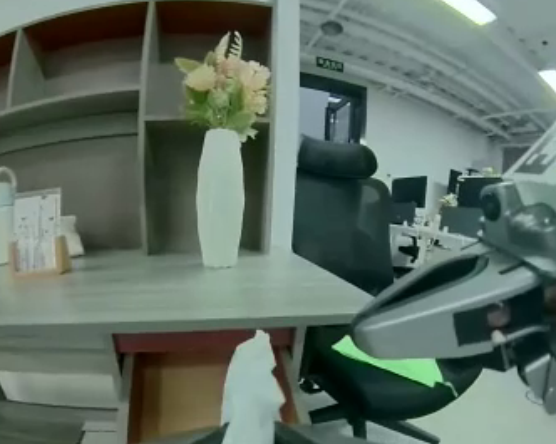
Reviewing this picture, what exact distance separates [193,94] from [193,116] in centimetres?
3.4

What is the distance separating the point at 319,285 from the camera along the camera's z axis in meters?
0.314

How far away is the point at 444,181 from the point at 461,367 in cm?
425.1

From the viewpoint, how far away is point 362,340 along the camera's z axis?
0.432 ft

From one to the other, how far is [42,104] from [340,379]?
902 millimetres

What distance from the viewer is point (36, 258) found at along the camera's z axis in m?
0.304

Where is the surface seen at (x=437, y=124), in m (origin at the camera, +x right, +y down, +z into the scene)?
(2.551, -1.669, 3.885)

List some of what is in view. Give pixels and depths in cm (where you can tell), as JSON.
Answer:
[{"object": "white vase", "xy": [221, 195], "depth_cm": 37.8}, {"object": "drawer", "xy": [188, 392], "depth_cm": 24.6}, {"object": "paper", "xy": [250, 389]}, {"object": "desk", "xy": [97, 309], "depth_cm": 19.2}]

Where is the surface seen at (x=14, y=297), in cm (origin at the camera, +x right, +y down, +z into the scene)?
(-31.7, 6.8, 20.1)

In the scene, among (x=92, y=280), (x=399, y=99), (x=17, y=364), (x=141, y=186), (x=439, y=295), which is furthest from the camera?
(x=399, y=99)

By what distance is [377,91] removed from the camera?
11.750 feet

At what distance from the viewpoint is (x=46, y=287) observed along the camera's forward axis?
244 mm

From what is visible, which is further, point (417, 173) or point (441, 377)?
point (417, 173)

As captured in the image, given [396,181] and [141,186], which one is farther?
[396,181]

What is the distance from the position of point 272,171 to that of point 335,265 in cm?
51.3

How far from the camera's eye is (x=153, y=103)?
1.614 ft

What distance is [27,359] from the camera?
176 millimetres

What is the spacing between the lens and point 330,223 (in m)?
0.954
